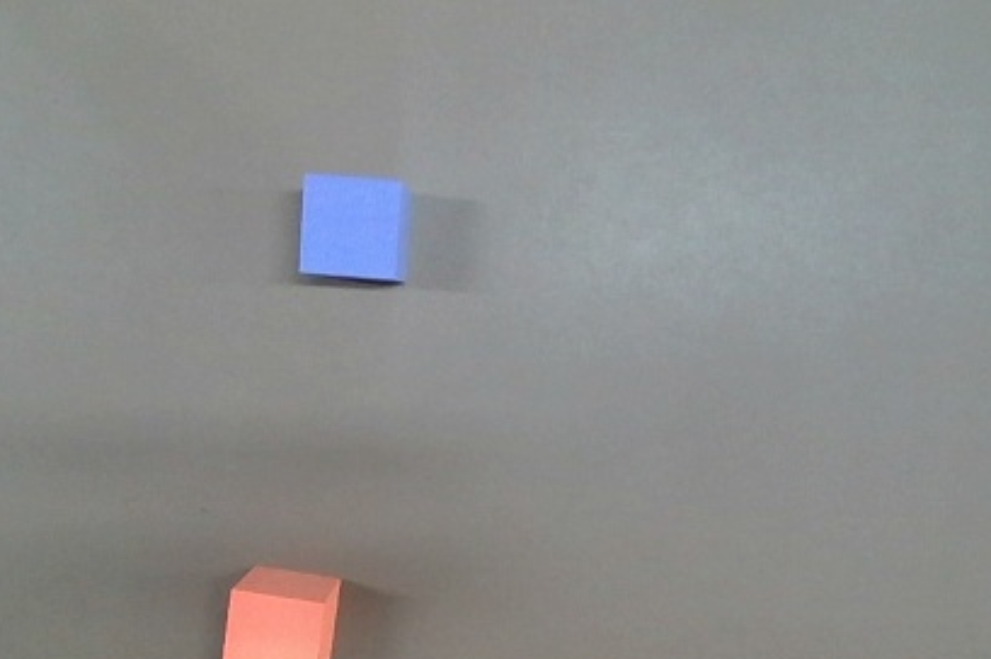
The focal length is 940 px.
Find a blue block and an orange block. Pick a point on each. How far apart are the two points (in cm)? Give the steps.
Blue block: pixel (354, 216), depth ≈ 57.4 cm
Orange block: pixel (277, 643), depth ≈ 61.0 cm
Gap in the image plane ≈ 27.5 cm
Depth gap = 61.0 - 57.4 = 3.6 cm
Distance = sqrt(gap in the image plane^2 + depth gap^2) = sqrt(27.5^2 + 3.6^2) = 27.7 cm
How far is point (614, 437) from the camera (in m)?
0.64
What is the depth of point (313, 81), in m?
0.62
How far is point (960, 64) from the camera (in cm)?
60.3
